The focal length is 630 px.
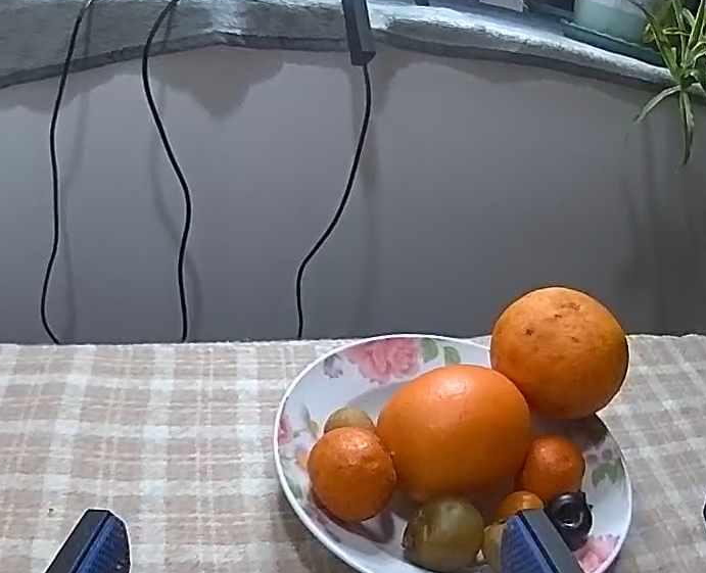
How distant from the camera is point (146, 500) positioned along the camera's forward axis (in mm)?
268

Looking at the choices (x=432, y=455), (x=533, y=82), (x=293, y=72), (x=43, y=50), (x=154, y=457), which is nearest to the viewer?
(x=432, y=455)

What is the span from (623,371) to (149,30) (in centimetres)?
39.7

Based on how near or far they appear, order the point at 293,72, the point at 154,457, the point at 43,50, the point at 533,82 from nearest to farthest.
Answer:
the point at 154,457, the point at 43,50, the point at 293,72, the point at 533,82

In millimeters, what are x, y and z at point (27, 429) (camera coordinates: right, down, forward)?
(-168, 71, 288)

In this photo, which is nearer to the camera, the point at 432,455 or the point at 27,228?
the point at 432,455

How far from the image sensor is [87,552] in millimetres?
93

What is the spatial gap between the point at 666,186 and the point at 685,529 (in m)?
0.429

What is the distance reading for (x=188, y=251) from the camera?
0.545m

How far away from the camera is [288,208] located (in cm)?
54.5

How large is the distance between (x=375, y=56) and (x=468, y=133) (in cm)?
11.1

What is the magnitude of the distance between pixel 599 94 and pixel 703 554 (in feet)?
1.371

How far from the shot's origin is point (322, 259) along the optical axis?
0.579 meters

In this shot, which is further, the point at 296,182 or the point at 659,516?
the point at 296,182

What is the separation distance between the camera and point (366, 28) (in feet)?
1.456

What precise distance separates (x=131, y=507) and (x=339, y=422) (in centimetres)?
10.5

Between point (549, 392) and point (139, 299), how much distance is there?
399mm

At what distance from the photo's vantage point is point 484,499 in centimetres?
26.5

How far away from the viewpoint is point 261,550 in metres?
0.258

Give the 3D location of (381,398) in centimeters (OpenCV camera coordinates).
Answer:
(1.6, 6.0, 33.3)

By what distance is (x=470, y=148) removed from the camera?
21.64 inches

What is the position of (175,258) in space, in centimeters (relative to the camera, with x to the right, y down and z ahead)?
(-15.8, -2.6, 54.5)
